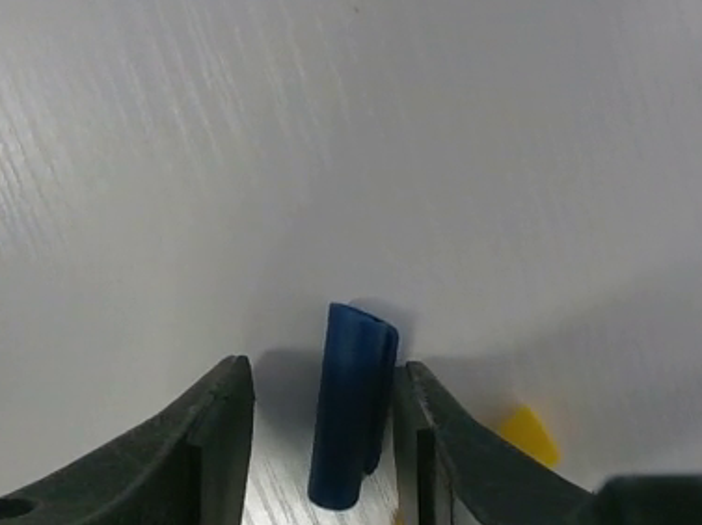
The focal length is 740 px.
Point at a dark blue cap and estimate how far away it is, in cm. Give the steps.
Location: (349, 404)
Opposite edges: (341, 511), (365, 314)
Span in the image = √((365 - 341)² + (511 - 314)²) = 198 px
Physical span ≈ 4.2 cm
Distance = focal length × physical span / span in the image = 740 × 4.2 / 198 = 15.7 cm
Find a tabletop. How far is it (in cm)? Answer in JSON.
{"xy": [21, 125], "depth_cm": 14.8}
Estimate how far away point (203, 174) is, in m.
0.147
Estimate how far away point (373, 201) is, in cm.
14.5
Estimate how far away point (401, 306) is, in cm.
14.8
